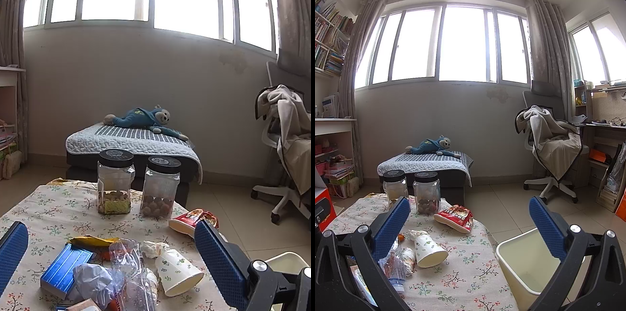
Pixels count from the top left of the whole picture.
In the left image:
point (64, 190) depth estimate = 0.608 m
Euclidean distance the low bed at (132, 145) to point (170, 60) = 0.782 m
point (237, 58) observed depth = 1.325 m
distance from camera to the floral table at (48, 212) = 0.495 m
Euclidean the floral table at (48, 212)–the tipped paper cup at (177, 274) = 0.380 m
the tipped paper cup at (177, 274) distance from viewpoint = 0.325 m
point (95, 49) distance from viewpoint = 1.234 m
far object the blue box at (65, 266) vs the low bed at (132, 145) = the low bed
